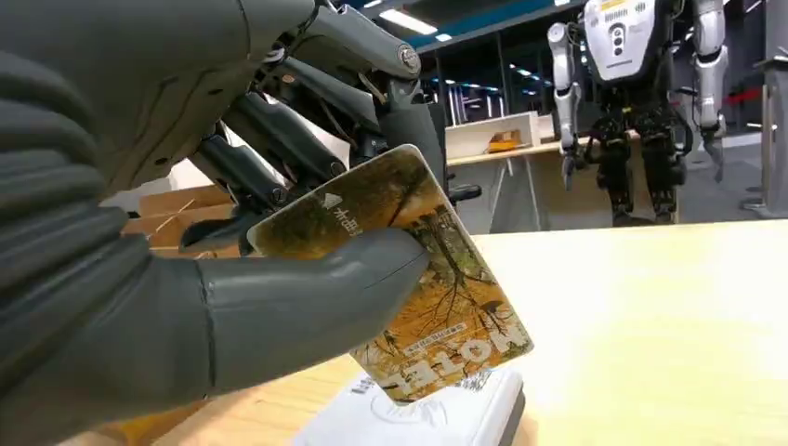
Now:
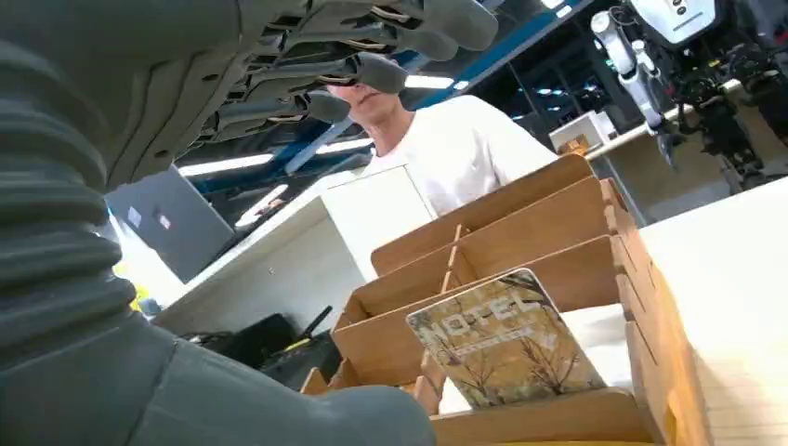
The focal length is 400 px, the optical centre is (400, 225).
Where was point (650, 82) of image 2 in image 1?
[576, 105]
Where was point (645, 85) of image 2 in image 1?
[572, 106]
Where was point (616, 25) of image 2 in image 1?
[568, 41]
